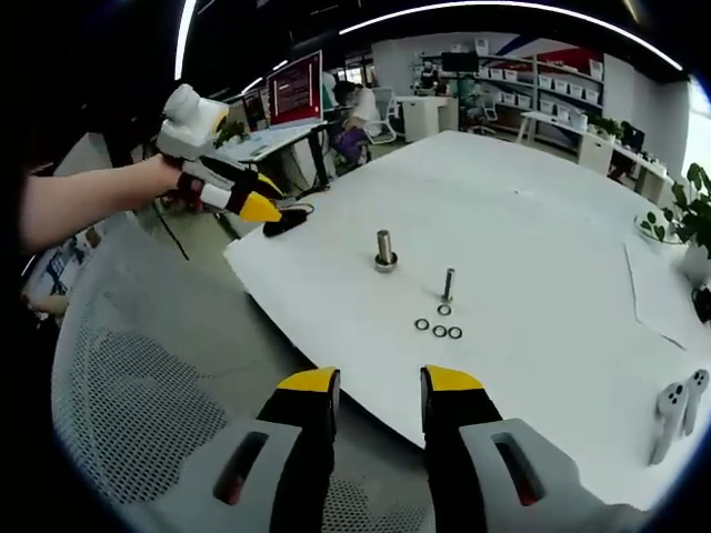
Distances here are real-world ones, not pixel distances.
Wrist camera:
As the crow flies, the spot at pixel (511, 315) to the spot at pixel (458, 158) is 24.7 inches.
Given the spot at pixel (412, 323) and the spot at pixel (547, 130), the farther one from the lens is the spot at pixel (547, 130).
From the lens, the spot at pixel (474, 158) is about 27.5 inches away.
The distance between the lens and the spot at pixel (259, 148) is 22.6 inches.
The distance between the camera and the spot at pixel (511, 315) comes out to 10.7 inches.
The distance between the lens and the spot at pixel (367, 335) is 11.6 inches.
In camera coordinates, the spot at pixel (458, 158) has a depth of 27.9 inches.
